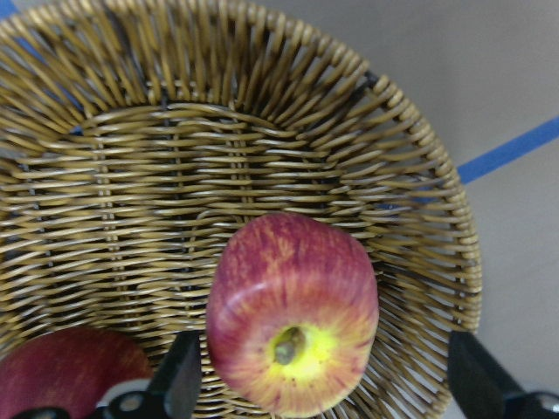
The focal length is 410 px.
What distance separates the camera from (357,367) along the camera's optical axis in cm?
15.4

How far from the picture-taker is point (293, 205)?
0.203 metres

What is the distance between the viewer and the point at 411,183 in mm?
180

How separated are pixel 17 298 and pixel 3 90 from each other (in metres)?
0.103

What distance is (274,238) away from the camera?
0.506 feet

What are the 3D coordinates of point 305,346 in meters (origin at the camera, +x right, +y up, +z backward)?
(0.007, -0.050, -0.150)

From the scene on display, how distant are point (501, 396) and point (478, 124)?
0.138 m

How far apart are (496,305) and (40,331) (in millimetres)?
248

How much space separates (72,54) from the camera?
0.151m

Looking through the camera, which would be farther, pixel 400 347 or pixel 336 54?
pixel 400 347

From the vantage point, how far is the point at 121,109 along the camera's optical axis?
0.180 metres

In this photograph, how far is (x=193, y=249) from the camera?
8.13 inches

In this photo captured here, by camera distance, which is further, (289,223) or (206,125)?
(206,125)

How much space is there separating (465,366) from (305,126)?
0.116 m

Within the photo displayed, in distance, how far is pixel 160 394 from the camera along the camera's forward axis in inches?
4.11

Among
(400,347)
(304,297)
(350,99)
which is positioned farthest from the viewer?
(400,347)

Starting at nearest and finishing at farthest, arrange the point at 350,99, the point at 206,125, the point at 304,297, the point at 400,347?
1. the point at 304,297
2. the point at 350,99
3. the point at 206,125
4. the point at 400,347

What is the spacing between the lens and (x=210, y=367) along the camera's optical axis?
210 millimetres

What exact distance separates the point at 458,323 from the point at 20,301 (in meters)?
0.214

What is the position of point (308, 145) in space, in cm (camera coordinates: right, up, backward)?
(1.0, 3.1, -19.4)

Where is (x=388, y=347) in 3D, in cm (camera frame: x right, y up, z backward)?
(5.5, -7.6, -22.4)

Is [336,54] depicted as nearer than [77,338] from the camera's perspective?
Yes

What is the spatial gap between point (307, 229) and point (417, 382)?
0.115m
